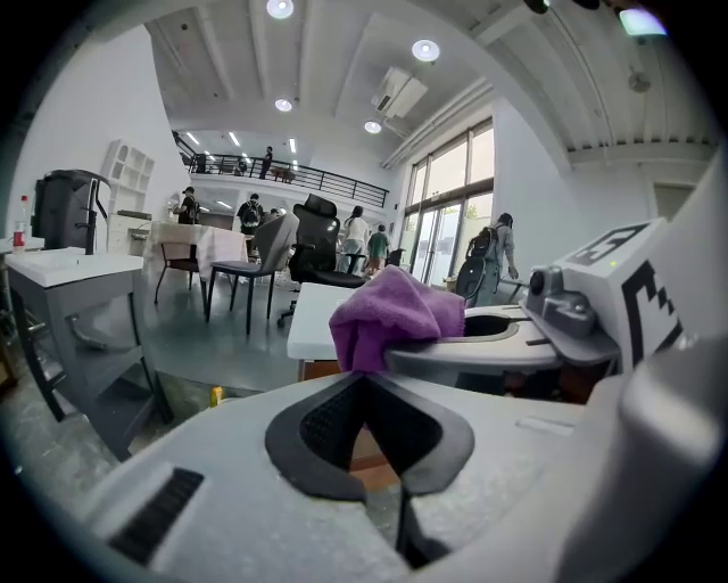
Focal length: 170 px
cloth (x, y) - (391, 319)
